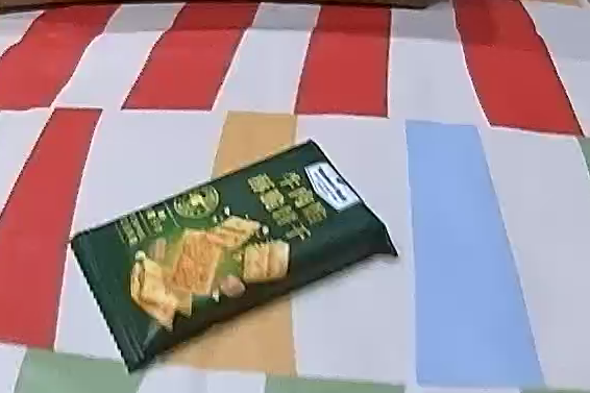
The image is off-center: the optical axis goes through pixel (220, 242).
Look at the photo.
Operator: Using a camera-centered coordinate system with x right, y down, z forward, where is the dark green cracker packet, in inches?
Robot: (0.2, -0.3, 7.3)
